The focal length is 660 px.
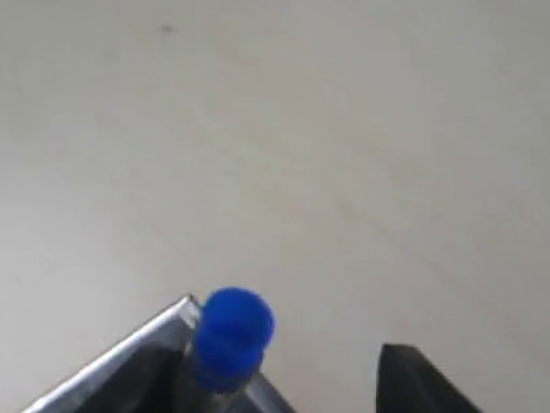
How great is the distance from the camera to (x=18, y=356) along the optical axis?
0.227m

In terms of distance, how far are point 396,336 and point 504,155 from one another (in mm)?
106

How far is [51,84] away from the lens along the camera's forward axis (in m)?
0.309

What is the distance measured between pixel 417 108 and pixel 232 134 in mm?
88

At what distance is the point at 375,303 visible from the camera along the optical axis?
247 mm

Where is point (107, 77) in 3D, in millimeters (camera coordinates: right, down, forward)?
(-78, -60, 313)

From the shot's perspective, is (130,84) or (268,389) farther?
(130,84)

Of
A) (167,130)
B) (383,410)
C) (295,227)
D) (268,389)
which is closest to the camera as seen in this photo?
(383,410)

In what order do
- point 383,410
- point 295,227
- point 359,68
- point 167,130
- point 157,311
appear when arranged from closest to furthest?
1. point 383,410
2. point 157,311
3. point 295,227
4. point 167,130
5. point 359,68

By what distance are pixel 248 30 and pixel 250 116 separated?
61 millimetres

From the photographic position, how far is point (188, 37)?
0.334 meters

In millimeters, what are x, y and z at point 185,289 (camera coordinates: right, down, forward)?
(-33, 31, 246)

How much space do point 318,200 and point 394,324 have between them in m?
0.062

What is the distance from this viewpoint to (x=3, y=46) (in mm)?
322

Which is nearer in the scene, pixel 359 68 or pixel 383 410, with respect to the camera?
pixel 383 410

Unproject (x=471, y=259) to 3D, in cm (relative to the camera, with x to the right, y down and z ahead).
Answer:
(7.7, 2.1, 26.1)

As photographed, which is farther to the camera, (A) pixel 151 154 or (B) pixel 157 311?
(A) pixel 151 154

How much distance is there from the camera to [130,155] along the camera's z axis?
284 mm

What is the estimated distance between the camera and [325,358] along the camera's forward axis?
233mm

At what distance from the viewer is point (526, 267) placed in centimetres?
26.0

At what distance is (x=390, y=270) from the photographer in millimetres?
256

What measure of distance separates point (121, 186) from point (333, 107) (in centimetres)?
10.4

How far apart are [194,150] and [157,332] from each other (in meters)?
0.155
